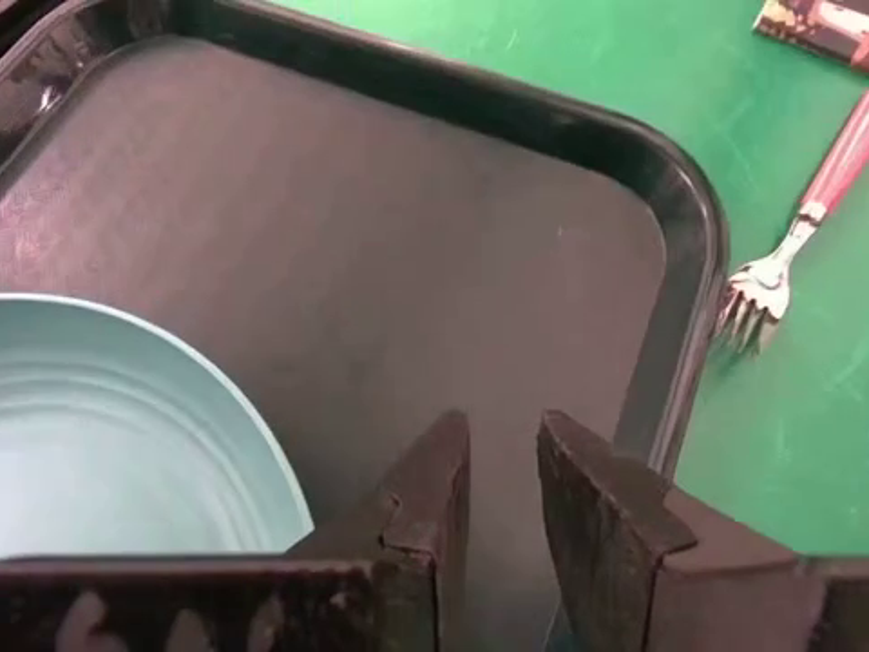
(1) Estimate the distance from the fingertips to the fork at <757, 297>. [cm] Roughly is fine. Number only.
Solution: 20
